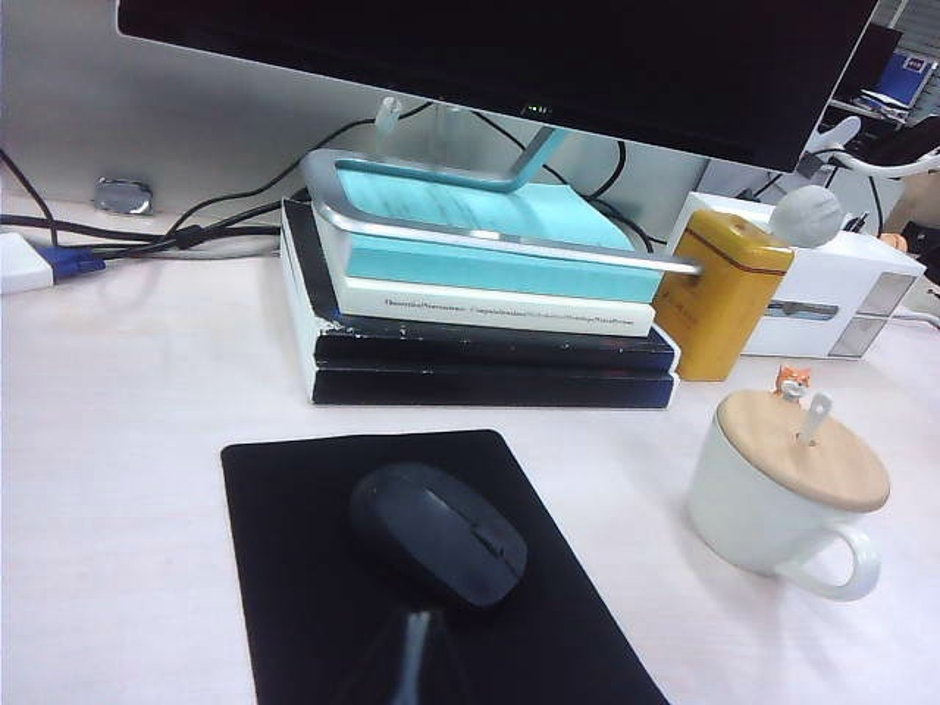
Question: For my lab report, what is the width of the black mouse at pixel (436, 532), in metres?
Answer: 0.054m

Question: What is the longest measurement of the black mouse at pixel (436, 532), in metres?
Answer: 0.095m

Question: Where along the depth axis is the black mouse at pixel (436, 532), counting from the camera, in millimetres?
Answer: 328mm

